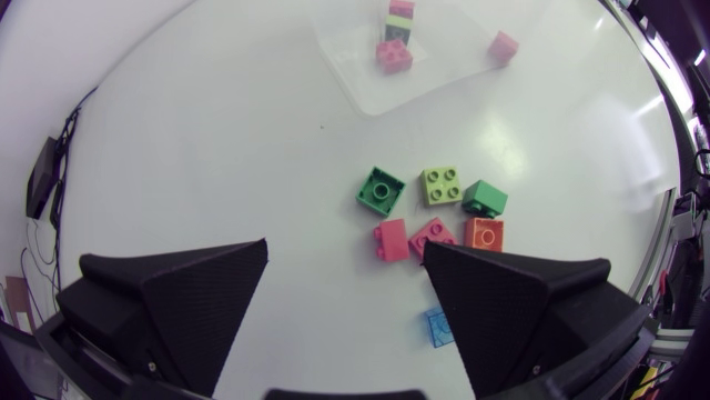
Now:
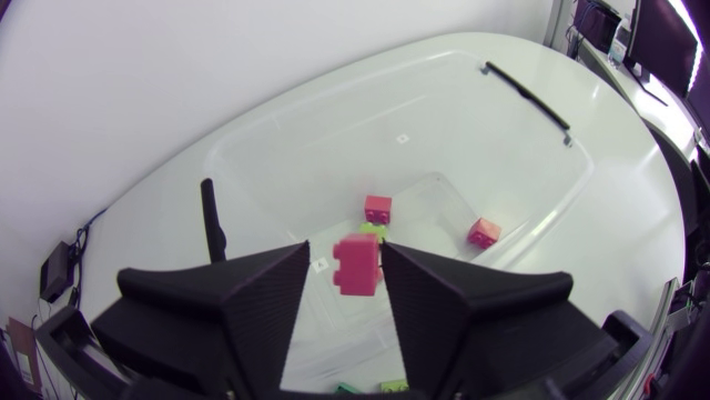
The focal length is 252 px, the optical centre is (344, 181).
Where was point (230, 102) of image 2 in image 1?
out of view
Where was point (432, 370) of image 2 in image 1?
on the gripper
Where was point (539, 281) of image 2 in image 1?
on the gripper
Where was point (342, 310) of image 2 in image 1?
[369, 96]
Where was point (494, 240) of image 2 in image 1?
[512, 55]
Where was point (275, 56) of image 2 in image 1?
out of view
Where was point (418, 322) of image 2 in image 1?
on the gripper
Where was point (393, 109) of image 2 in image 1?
out of view
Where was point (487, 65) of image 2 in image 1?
out of view
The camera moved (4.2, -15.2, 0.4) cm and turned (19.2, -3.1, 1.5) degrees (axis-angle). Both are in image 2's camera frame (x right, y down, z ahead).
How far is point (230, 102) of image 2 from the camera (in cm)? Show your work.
In image 1: out of view, so can't triangulate
Estimated depth ≈ 48.1 cm
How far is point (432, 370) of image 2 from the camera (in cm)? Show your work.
In image 1: it moves with the camera, so can't triangulate
Estimated depth ≈ 5.0 cm
